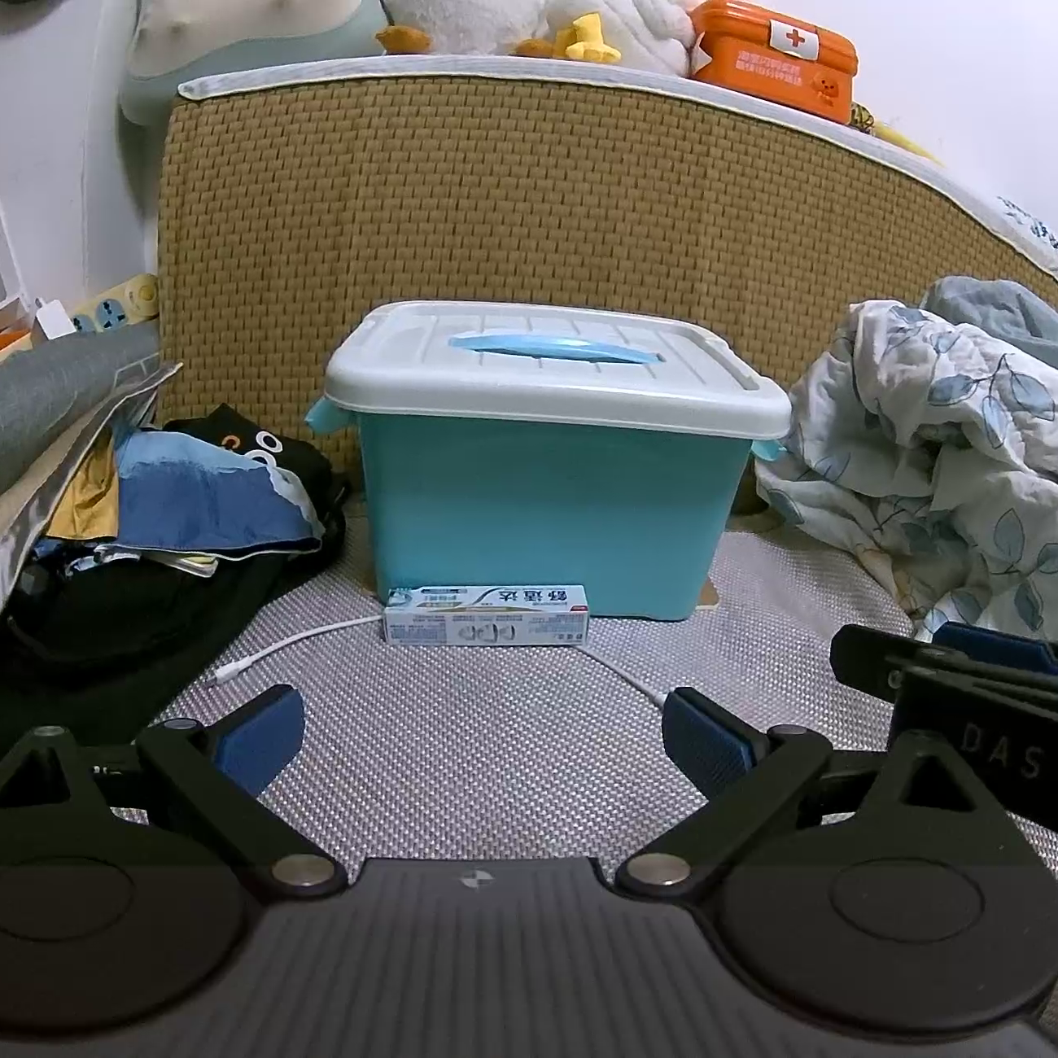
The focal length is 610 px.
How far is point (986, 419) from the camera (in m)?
0.284
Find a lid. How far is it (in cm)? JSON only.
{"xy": [419, 358], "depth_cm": 31.4}
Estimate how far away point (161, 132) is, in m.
0.565
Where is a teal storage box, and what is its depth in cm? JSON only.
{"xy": [532, 442], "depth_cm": 32.4}
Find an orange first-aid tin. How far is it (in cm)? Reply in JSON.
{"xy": [767, 72], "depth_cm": 45.9}
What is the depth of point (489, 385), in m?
0.293
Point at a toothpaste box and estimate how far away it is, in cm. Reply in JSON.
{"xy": [487, 615], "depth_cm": 35.6}
